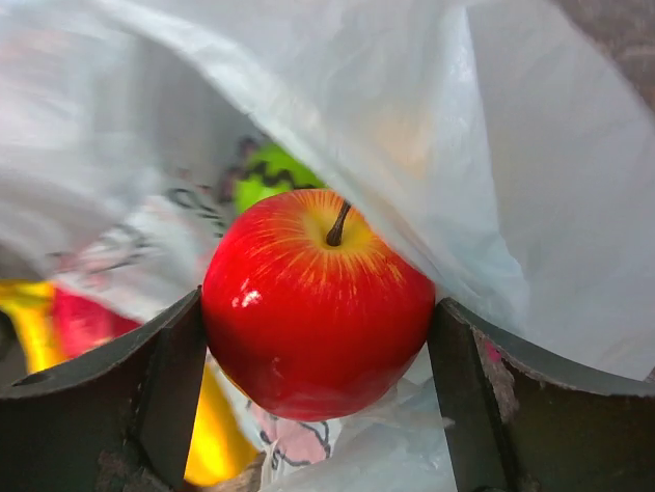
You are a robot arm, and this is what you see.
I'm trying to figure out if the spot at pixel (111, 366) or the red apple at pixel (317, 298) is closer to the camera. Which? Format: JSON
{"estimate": "spot at pixel (111, 366)"}
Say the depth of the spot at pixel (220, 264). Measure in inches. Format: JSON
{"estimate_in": 4.9}
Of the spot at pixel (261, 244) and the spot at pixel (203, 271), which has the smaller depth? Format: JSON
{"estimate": "spot at pixel (261, 244)"}
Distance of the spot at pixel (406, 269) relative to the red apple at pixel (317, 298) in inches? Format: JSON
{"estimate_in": 1.2}
